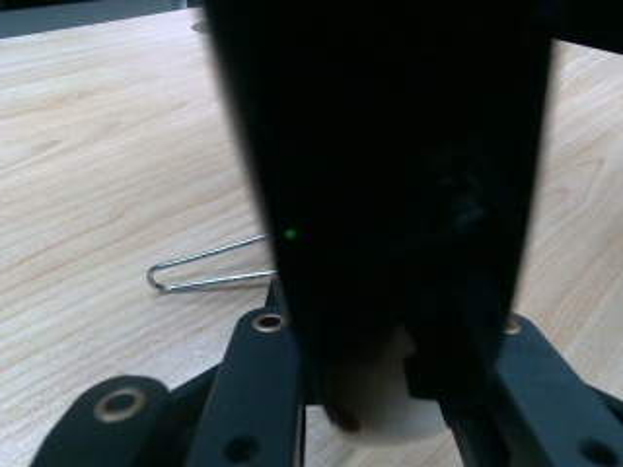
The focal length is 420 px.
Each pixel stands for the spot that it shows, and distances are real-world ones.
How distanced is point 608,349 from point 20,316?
212 mm

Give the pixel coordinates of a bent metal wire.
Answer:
[199,269]

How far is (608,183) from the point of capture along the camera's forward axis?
0.754ft

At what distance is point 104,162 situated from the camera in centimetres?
23.4

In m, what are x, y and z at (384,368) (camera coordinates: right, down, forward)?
(0.011, 0.019, 0.060)

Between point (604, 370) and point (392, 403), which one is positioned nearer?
point (392, 403)

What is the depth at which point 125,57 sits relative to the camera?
366 millimetres

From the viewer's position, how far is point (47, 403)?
129 mm

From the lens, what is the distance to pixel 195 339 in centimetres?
14.8

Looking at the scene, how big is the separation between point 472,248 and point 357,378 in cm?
2.6

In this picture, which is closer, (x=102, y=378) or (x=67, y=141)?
(x=102, y=378)

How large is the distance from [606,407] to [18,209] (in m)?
0.233

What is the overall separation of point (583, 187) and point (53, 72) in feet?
1.250

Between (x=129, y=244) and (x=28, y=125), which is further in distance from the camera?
(x=28, y=125)

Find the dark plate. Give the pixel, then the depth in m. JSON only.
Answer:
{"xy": [394, 146], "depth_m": 0.043}

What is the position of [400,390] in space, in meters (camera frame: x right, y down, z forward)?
(0.013, 0.023, 0.063)

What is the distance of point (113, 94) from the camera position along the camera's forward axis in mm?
306

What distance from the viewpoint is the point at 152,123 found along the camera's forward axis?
0.272m

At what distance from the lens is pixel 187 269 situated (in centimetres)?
17.4
